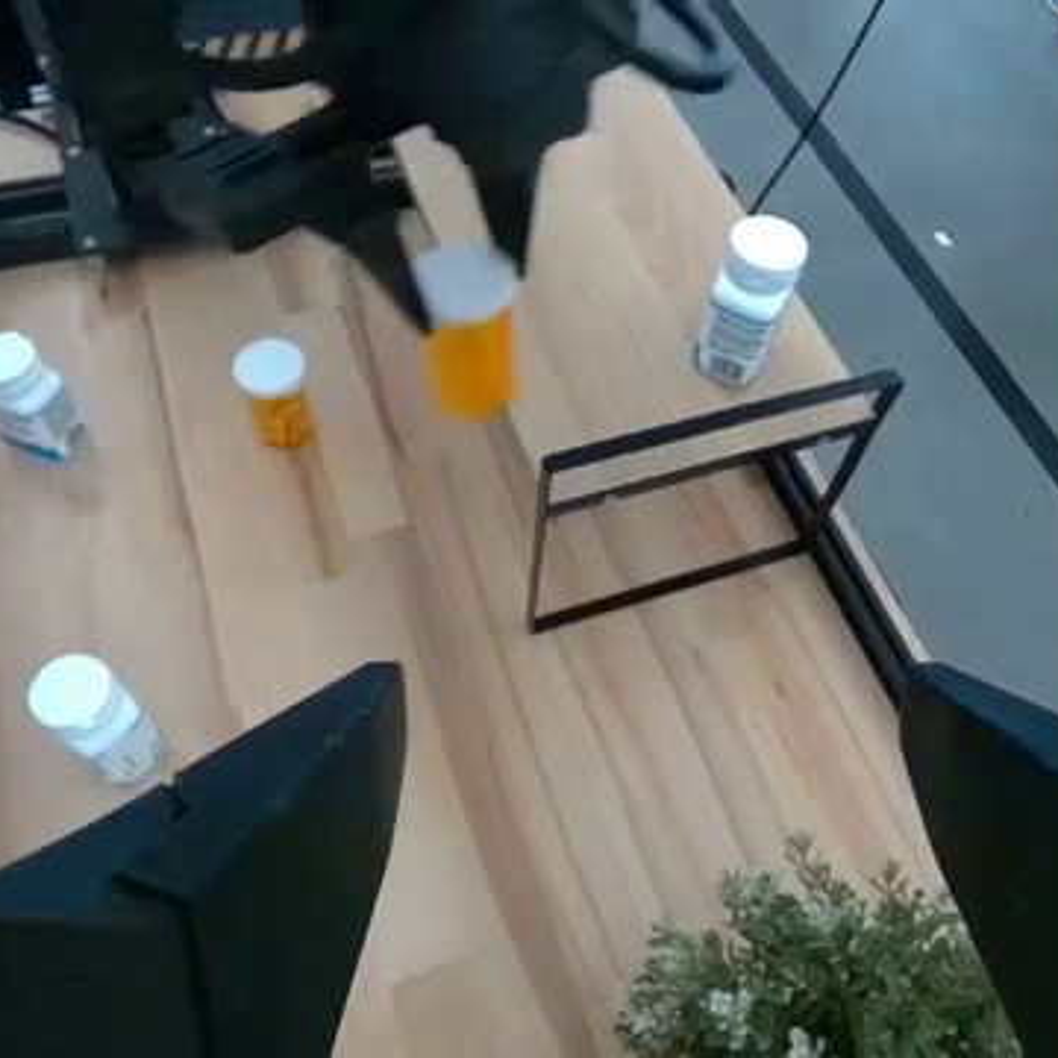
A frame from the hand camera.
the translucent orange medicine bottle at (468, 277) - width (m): 0.033
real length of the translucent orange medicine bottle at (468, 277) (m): 0.077
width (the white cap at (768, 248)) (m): 0.036
